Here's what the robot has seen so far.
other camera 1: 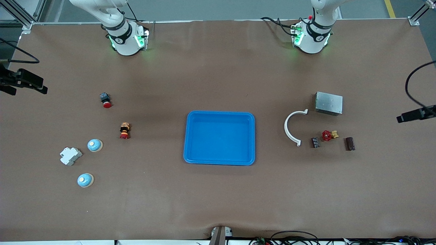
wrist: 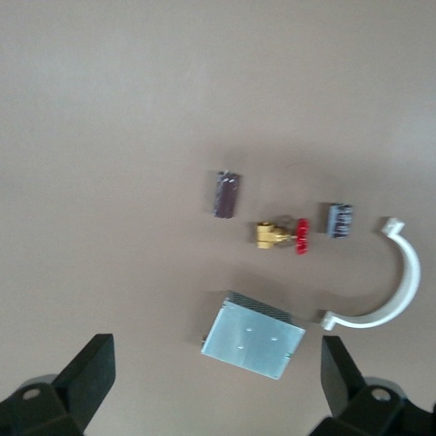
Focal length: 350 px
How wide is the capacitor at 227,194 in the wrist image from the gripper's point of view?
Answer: about 3.1 centimetres
